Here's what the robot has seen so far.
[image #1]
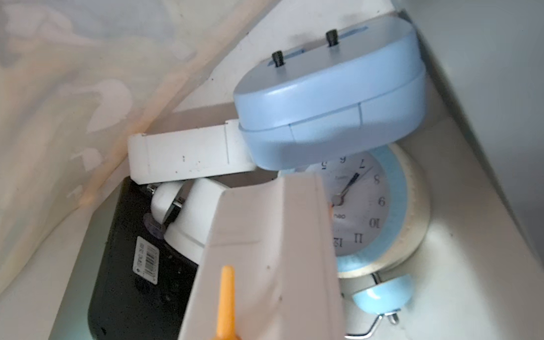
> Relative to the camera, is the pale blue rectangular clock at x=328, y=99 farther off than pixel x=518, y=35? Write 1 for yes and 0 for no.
1
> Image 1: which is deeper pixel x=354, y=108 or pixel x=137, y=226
Pixel x=137, y=226.
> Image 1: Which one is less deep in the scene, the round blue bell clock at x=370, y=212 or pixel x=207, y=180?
The round blue bell clock at x=370, y=212.
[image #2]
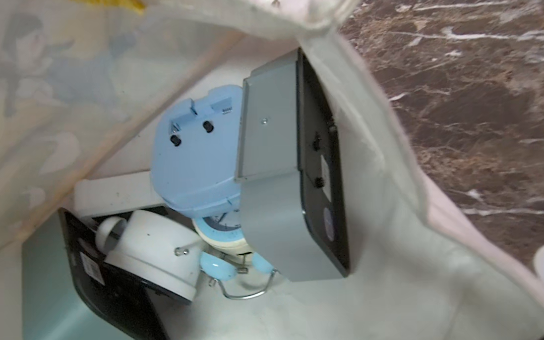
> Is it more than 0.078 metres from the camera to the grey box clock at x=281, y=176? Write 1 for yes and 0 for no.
1
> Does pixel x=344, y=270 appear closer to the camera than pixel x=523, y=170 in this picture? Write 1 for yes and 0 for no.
1
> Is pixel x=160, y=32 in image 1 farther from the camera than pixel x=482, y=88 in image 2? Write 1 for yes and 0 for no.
0
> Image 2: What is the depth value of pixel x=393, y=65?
Roughly 0.370 metres.
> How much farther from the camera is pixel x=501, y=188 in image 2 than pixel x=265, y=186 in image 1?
0.151 metres.
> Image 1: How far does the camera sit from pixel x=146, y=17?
Roughly 0.162 metres.
